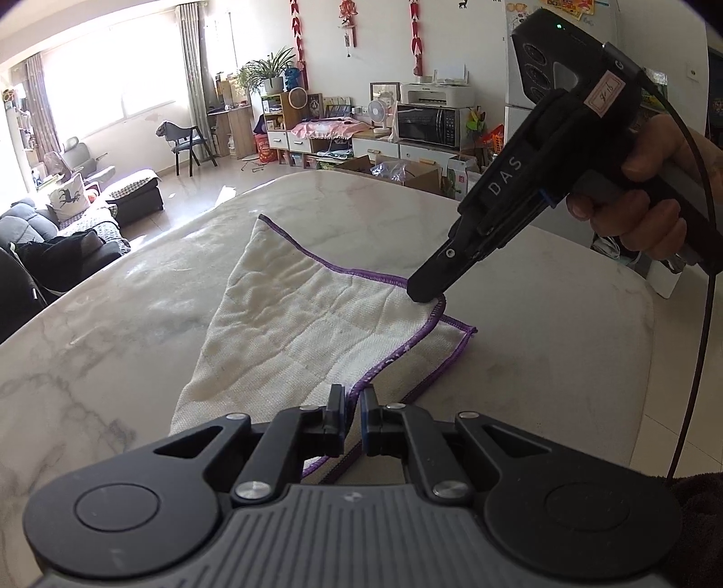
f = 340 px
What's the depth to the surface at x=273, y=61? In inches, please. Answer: I'd estimate 103.7 in.
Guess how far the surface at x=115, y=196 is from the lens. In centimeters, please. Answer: 235.9 cm or so.
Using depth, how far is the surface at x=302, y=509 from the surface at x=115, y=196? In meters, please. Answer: Estimated: 3.330 m.
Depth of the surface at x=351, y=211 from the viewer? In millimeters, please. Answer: Approximately 409 mm.
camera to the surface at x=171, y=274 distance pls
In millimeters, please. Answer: Roughly 343 mm from the viewpoint.
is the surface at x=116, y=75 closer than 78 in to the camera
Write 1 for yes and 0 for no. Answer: 0
